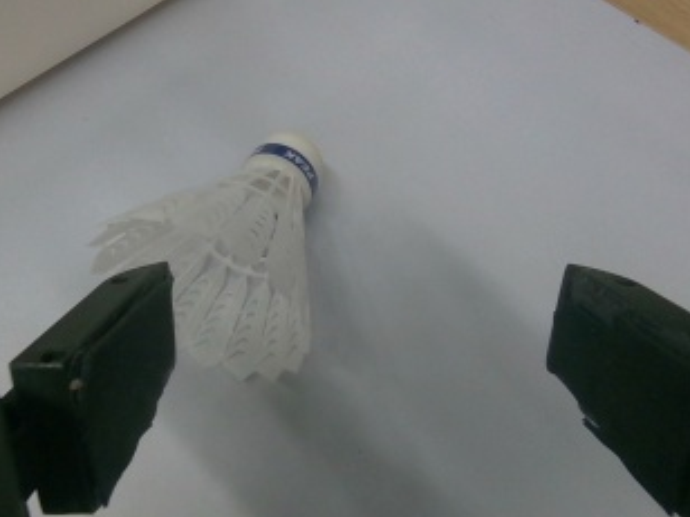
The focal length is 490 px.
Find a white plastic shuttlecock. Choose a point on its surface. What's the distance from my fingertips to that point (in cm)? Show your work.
Where the fingertips would meet: pixel (351, 294), depth: about 11.2 cm
White plastic shuttlecock: pixel (245, 325), depth: about 16.0 cm
Ahead = object depth - fingertip depth = 16.0 - 11.2 = 4.8 cm
Right of the fingertips: about -3.1 cm
Down from the fingertips: about 1.3 cm
Distance = sqrt(ahead^2 + right^2 + down^2) = sqrt(4.8^2 + (-3.1)^2 + 1.3^2) = 5.9 cm
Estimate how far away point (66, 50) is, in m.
0.184
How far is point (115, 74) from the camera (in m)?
0.197
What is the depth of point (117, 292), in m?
0.079
